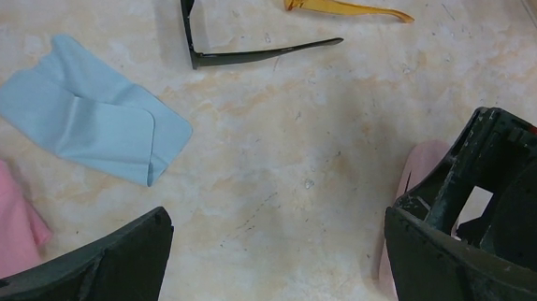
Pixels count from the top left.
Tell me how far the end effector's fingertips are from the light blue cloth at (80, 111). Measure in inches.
Around 8.4 in to the light blue cloth at (80, 111).
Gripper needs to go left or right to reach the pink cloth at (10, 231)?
Pretty sure it's left.
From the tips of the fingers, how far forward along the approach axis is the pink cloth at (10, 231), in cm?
I'd say 4.5 cm.
